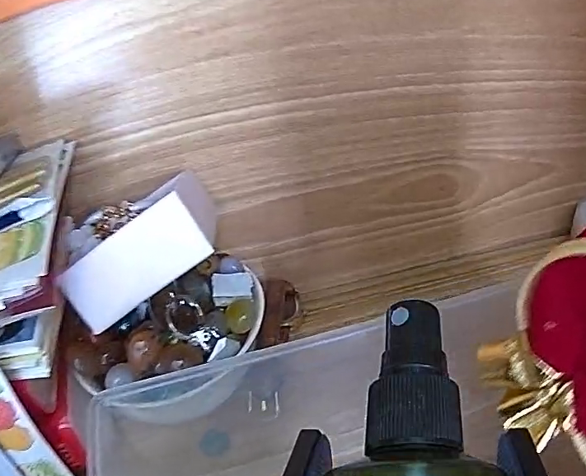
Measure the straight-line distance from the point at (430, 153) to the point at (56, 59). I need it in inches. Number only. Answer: 8.5
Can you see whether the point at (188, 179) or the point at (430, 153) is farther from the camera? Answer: point at (430, 153)
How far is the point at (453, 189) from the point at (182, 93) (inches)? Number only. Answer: 6.9
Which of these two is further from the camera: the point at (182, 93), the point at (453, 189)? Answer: point at (453, 189)
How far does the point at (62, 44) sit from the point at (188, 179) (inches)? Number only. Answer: 3.8
